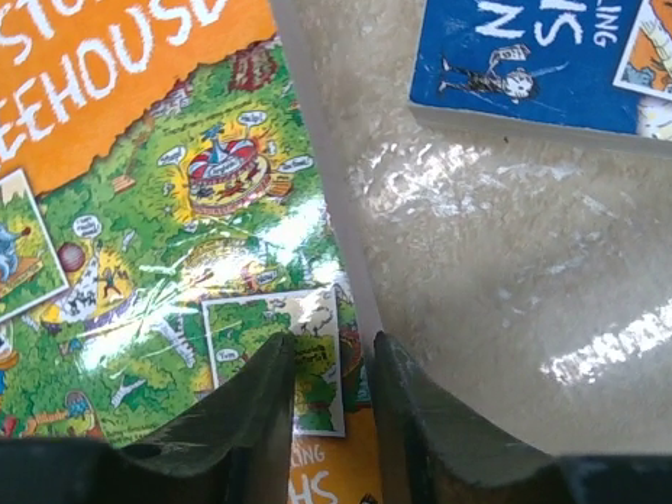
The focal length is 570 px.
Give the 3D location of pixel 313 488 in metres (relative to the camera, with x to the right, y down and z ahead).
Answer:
(-0.006, 0.061, 0.145)

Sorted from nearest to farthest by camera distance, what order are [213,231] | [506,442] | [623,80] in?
[506,442]
[623,80]
[213,231]

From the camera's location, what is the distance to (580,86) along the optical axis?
12.2cm

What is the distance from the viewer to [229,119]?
0.472 feet

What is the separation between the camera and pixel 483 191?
156mm

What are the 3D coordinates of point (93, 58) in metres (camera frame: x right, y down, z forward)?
(-0.063, -0.050, 0.151)

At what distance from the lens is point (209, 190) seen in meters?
0.15

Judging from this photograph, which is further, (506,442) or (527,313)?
(527,313)

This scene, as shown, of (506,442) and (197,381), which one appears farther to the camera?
(197,381)

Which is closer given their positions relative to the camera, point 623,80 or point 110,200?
point 623,80

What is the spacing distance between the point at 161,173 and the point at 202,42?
34 mm

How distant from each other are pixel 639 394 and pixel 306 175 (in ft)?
0.34

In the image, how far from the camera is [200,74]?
145mm

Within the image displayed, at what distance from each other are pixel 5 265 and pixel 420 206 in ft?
0.39

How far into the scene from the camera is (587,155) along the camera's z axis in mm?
148

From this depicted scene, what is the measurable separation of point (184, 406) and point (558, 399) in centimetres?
10.2

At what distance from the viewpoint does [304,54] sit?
16.1cm

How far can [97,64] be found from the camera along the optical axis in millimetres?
150

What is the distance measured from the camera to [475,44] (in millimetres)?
128

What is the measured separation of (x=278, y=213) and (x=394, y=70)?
5.5 cm

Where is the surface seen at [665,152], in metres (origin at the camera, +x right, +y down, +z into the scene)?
(0.078, -0.024, 0.135)

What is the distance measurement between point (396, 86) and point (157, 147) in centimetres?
6.7

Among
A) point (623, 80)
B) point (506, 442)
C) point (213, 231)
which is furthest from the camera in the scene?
point (213, 231)
